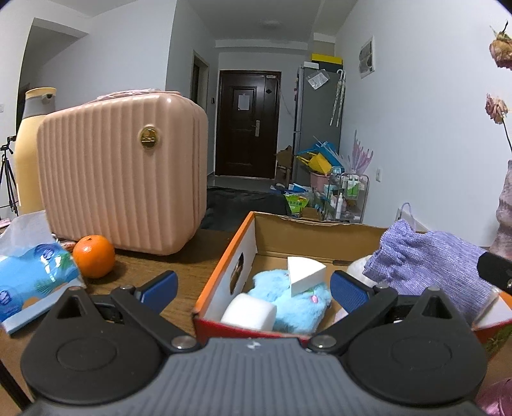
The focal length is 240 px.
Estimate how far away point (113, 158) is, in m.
0.277
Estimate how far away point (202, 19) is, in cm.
264.5
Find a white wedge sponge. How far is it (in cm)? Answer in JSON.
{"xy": [304, 275], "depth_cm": 22.2}
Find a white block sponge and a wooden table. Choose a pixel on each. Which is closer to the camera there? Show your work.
White block sponge: pixel (248, 315), depth: about 16.5 cm
Wooden table: pixel (182, 266), depth: about 32.7 cm
Depths: 16.5 < 32.7
Answer: white block sponge
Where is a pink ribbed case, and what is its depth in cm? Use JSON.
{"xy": [122, 178], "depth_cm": 28.5}
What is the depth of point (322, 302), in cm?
22.0
